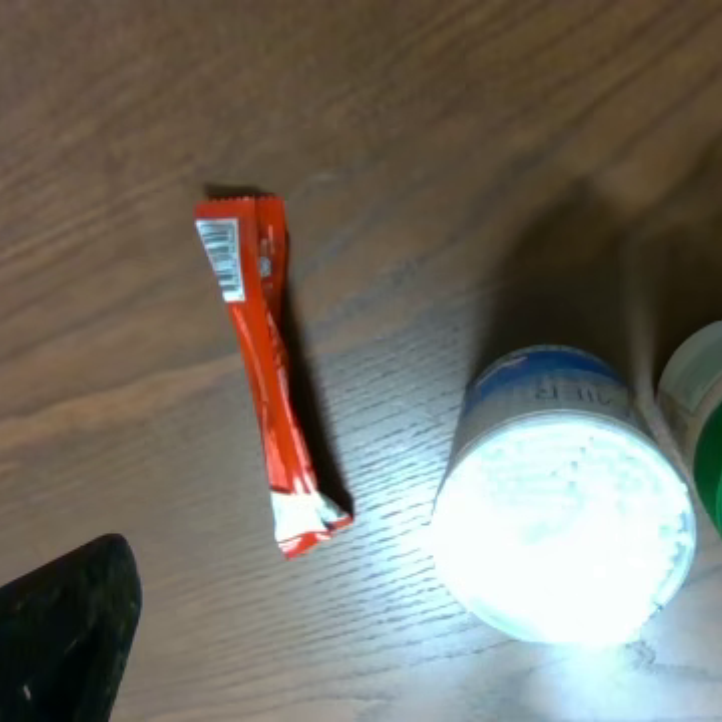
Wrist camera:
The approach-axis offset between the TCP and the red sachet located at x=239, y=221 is 17.5 cm.
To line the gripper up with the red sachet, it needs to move 8.5 cm left.
